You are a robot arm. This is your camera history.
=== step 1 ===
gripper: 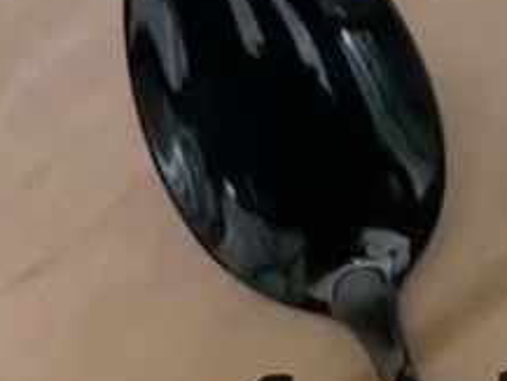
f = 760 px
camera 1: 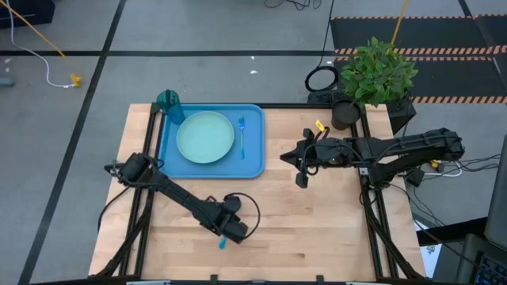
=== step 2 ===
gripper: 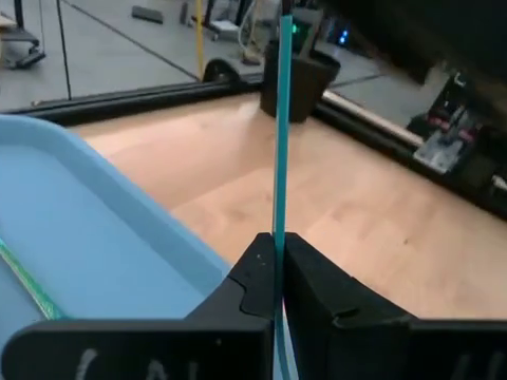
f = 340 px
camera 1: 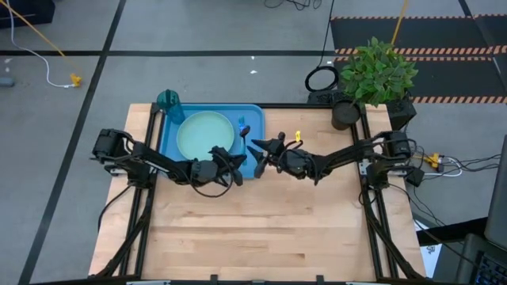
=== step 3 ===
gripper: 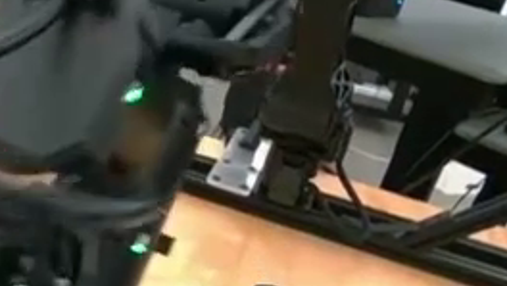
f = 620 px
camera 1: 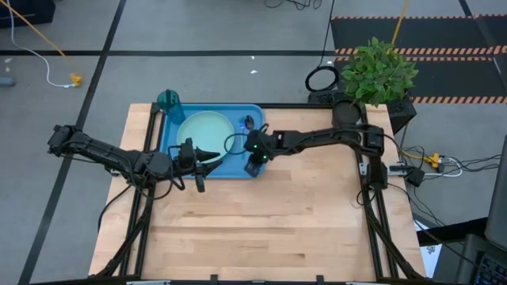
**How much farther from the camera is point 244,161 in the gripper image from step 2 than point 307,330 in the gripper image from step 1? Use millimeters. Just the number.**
292

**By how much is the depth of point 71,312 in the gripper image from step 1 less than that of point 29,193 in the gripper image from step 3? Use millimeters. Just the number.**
83

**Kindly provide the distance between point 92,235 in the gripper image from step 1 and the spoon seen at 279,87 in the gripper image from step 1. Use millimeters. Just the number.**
39

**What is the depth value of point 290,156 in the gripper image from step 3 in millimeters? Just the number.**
685

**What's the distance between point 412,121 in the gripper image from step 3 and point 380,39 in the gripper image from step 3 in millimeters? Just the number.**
133

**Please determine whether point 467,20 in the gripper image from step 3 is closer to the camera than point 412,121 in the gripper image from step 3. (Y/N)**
N

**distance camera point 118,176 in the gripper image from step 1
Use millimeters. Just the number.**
121

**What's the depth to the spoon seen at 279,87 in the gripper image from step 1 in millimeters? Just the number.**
105

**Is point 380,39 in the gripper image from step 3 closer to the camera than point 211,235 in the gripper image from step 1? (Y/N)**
N

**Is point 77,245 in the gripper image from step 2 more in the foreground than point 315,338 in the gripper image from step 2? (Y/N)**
N

